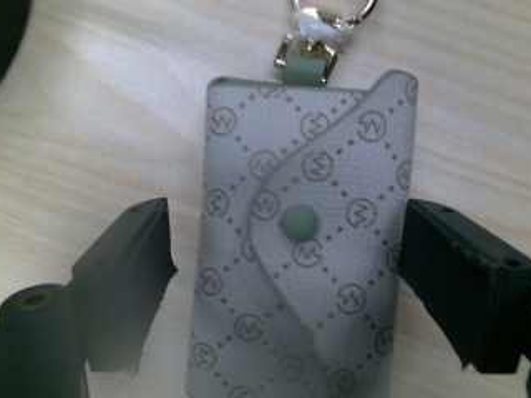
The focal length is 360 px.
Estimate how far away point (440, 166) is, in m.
0.123
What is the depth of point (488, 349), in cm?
6.5
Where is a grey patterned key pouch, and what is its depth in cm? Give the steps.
Position in the image: (306, 178)
Edge pixels: (201, 227), (398, 242)
Apparent span = √((398 - 201)² + (242 - 227)²) = 198 px
True span ≈ 5.8 cm
Distance from the camera = focal length × true span / apparent span = 360 × 5.8 / 198 = 10.5 cm
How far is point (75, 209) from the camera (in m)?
0.133
